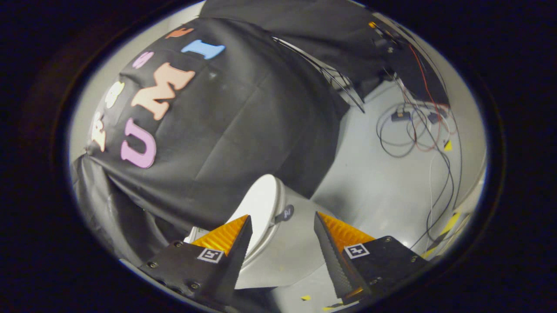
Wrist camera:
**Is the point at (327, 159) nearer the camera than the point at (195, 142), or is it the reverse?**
point at (195, 142)

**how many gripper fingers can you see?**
there are two gripper fingers.

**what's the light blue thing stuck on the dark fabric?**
a letter i

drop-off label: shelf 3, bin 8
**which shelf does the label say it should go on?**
shelf 3

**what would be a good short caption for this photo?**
gripper reaching for a white round object

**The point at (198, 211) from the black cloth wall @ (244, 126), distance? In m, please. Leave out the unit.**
0.696

